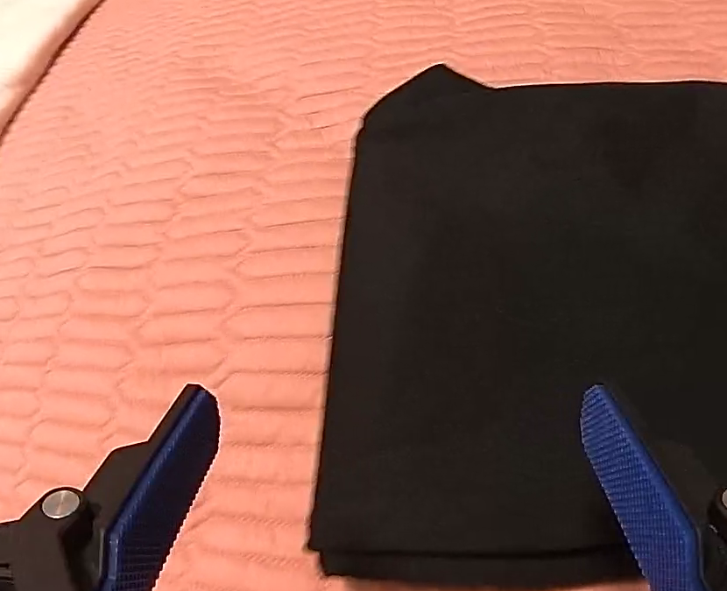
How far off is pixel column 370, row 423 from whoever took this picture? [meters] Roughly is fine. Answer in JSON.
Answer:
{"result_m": 0.22}
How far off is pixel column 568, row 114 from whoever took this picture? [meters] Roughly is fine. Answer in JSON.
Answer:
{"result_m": 0.27}
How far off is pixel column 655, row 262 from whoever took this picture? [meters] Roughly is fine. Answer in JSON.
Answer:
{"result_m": 0.21}
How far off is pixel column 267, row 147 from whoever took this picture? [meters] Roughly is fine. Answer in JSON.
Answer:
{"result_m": 0.34}
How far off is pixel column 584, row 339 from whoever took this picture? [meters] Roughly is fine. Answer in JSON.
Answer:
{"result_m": 0.20}
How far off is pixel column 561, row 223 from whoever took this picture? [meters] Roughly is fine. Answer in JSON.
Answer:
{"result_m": 0.24}
